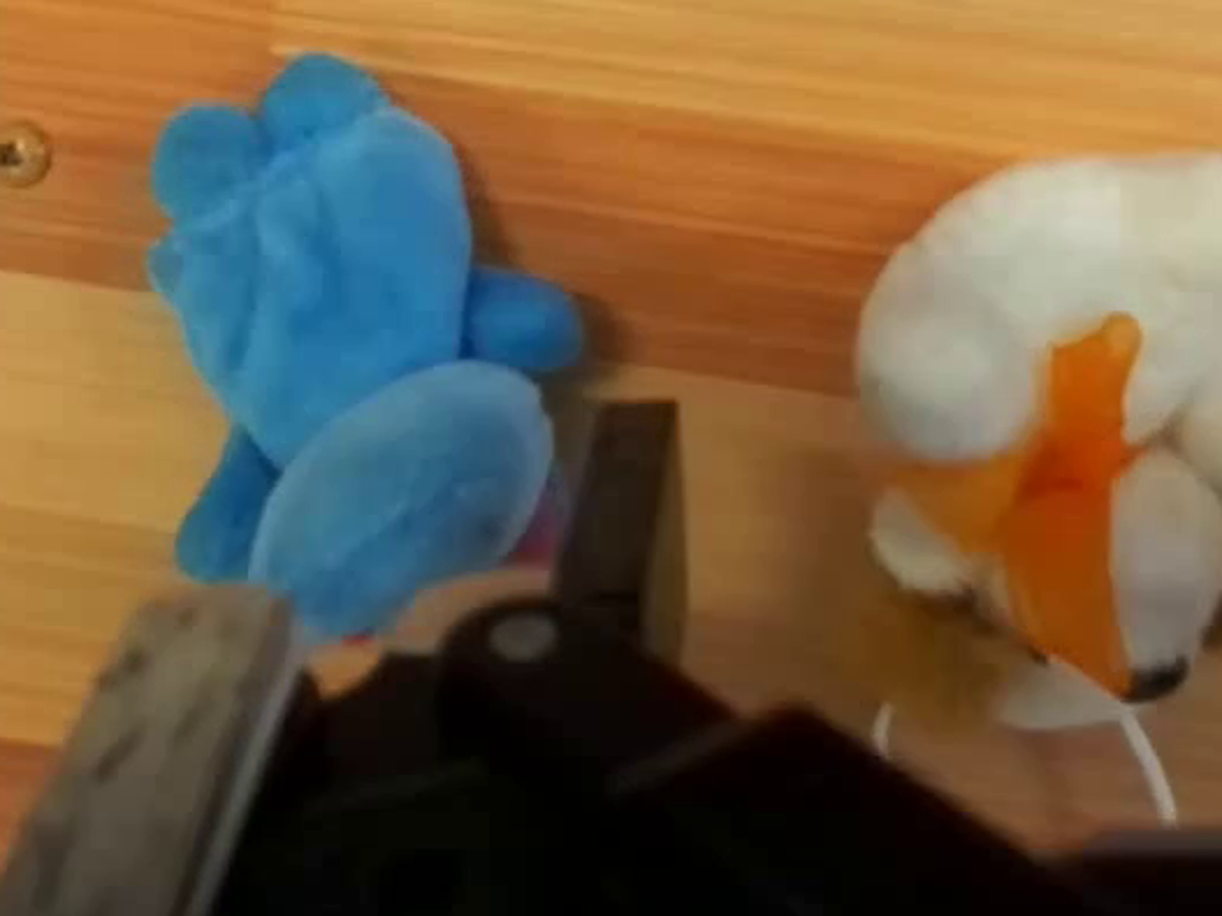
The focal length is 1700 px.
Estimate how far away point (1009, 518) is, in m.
0.204
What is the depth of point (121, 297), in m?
0.221
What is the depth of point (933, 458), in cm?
20.6
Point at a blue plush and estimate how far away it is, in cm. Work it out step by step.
Pixel: (369, 346)
Endpoints: (342, 64), (396, 616)
Size in pixels = sqrt((396 - 342)^2 + (616 - 64)^2) = 555 px
Real size: about 6.6 cm
Distance from the camera = focal length * real size / size in pixels = 1700 * 6.6 / 555 = 20.2 cm
